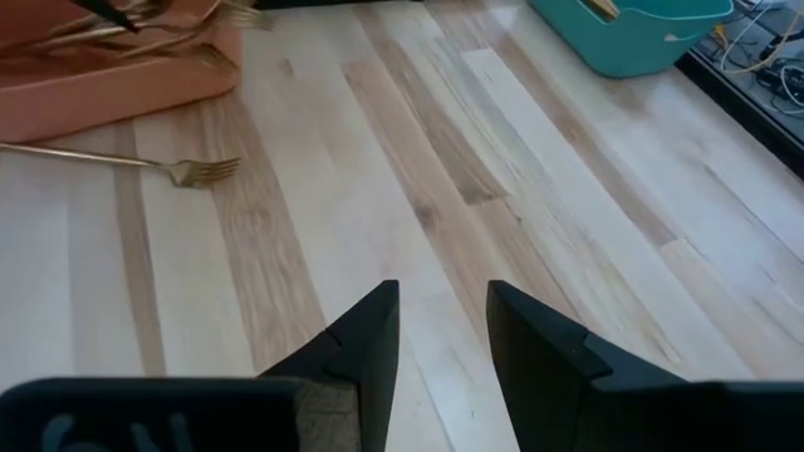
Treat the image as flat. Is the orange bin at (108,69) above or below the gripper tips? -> above
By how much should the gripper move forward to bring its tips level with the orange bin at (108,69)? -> 20.1 centimeters
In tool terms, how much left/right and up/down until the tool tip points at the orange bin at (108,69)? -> 21.8 centimeters to the left, then 5.9 centimeters up
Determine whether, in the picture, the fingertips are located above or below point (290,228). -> below
